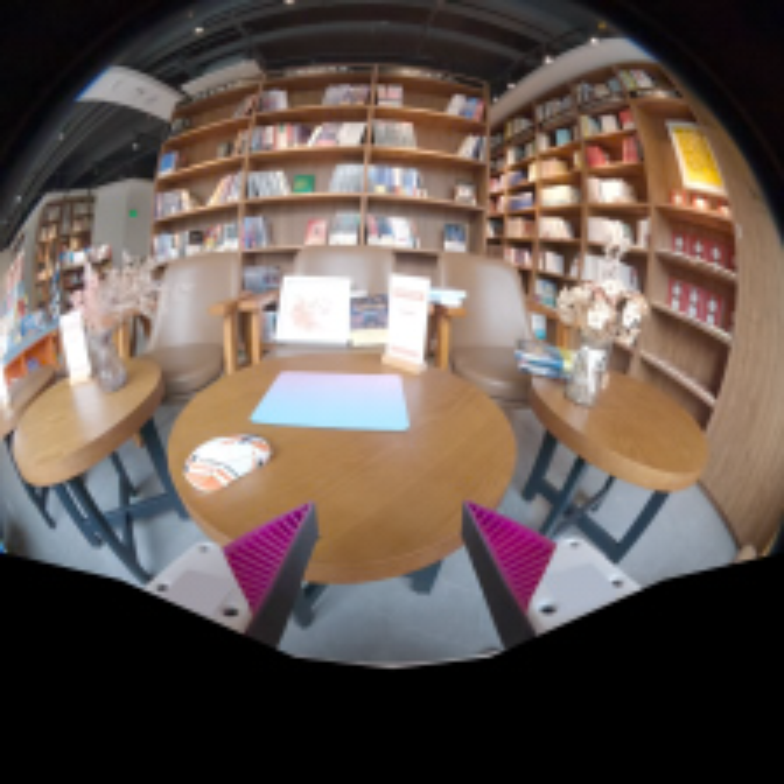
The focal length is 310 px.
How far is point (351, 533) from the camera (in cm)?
28.9
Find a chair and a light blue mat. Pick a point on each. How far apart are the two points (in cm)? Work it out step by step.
Chair: pixel (477, 323), depth ≈ 129.0 cm
Light blue mat: pixel (334, 400), depth ≈ 53.8 cm
Difference in the image plane ≈ 57.0 cm
Depth difference = 129.0 - 53.8 = 75.2 cm
Straight-line distance = √(difference in the image plane² + depth difference²) = √(57.0² + 75.2²) = 94.4 cm
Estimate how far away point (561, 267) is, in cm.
254.4
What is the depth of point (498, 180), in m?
3.295
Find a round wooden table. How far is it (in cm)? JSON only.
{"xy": [386, 491], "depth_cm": 34.9}
